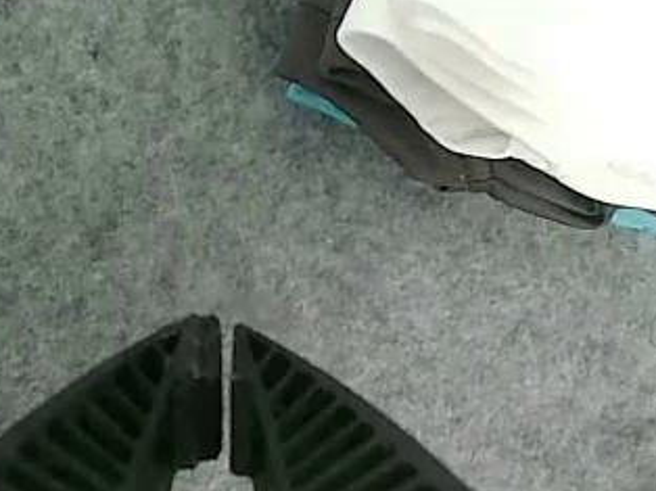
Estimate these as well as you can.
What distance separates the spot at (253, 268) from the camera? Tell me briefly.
Depth: 267 millimeters.
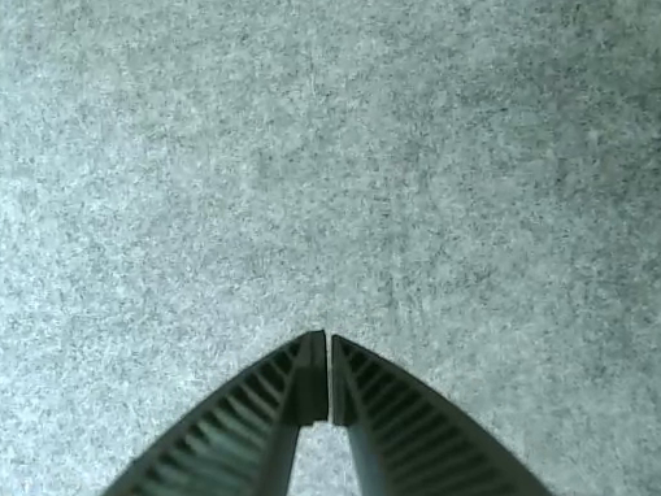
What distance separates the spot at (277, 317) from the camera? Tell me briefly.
Depth: 285 millimeters.
